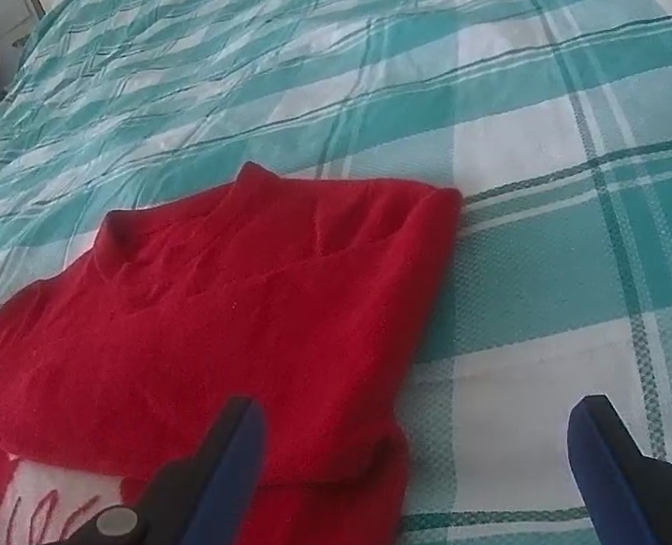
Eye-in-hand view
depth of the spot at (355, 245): 29.6 centimetres
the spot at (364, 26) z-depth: 58.9 centimetres
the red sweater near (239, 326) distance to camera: 28.5 centimetres
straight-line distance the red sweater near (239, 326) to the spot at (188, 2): 116.2 centimetres
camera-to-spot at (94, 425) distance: 27.4 centimetres
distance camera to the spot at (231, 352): 27.5 centimetres
